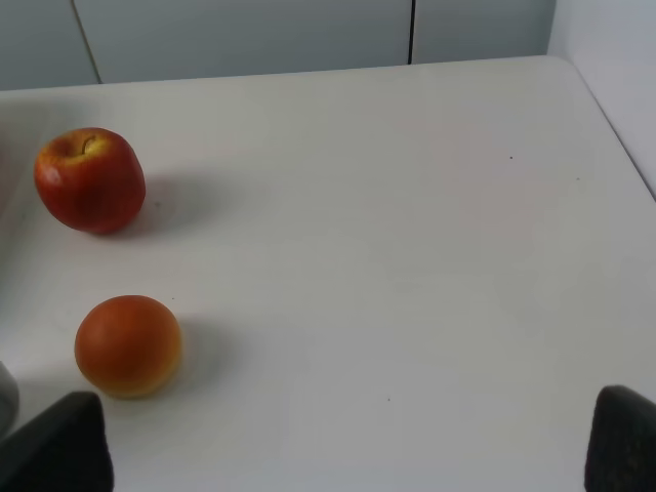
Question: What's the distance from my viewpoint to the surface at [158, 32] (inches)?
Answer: 30.4

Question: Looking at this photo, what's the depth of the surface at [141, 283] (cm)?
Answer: 48.6

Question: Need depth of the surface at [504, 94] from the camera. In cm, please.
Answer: 63.1

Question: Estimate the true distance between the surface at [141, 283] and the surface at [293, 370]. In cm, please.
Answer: 14.4

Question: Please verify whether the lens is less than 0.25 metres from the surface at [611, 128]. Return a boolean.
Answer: False

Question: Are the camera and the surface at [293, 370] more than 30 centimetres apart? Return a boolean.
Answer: True

